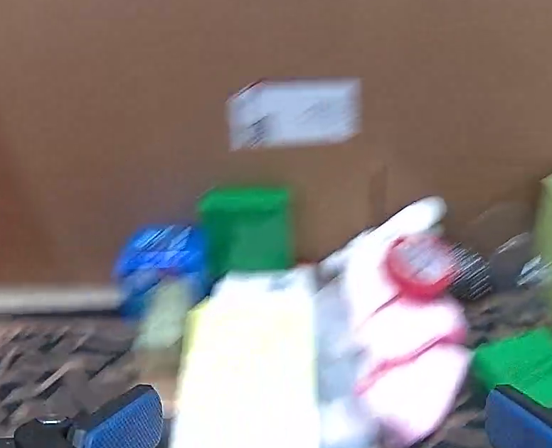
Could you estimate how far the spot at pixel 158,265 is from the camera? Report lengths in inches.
13.6 in.
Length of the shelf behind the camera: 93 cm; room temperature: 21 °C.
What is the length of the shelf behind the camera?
93 cm
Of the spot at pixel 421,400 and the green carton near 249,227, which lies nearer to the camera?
The spot at pixel 421,400.
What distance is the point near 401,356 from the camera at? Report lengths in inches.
11.1 in.
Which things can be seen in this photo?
A green box-like object, a shiny blue item, a yellow-and-white item, a pink-and-white item, a round red item, another green object, and a brown panel with a white label.
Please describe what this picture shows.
A blurry view from between two blue-padded gripper fingers shows a cluster of colourful items on a mottled surface in front of a brown panel with a white label.
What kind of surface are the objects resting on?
A dark, mottled brown surface
